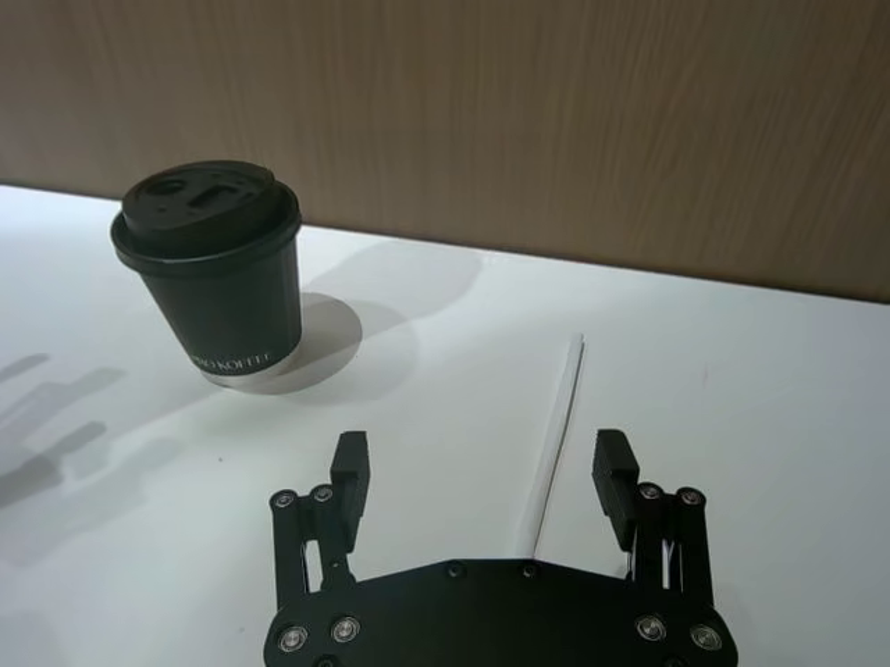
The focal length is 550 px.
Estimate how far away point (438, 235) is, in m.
0.429
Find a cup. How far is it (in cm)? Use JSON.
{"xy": [205, 229], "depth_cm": 24.4}
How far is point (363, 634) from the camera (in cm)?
10.3
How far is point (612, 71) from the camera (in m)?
0.322
